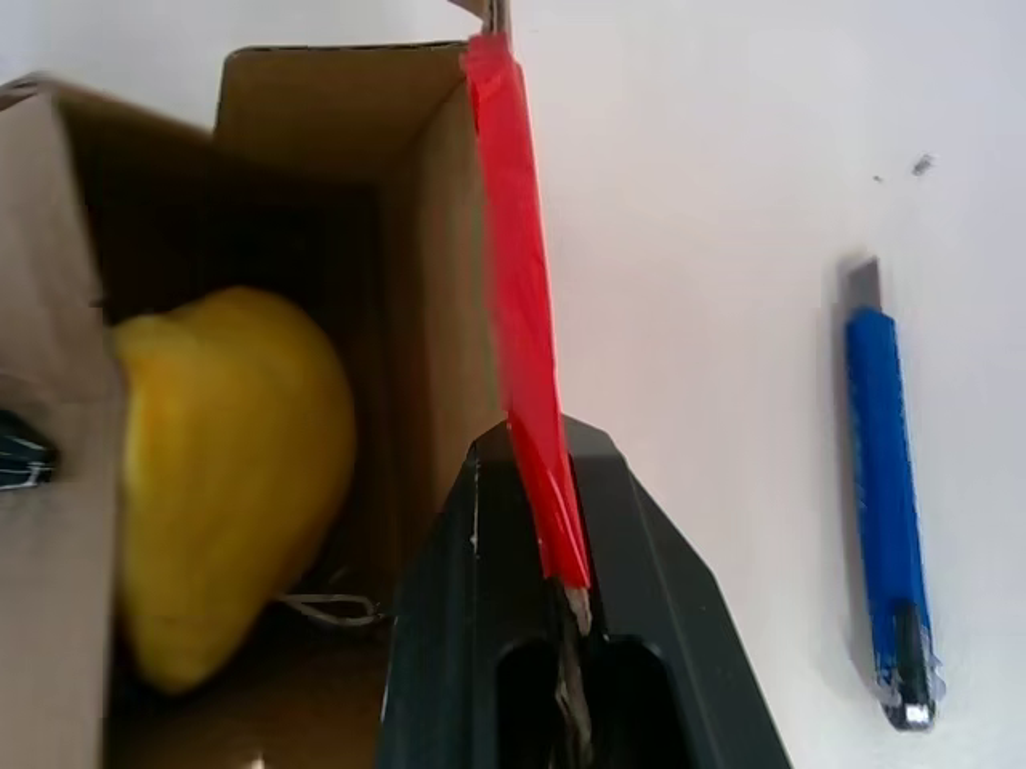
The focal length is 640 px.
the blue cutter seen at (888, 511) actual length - 12 cm
